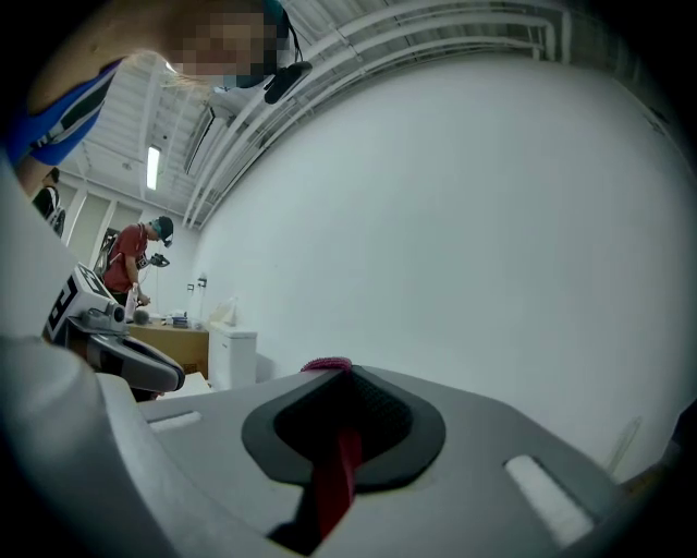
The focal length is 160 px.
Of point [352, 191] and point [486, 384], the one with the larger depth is point [352, 191].
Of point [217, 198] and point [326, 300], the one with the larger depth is point [217, 198].
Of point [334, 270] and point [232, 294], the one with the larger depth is point [232, 294].
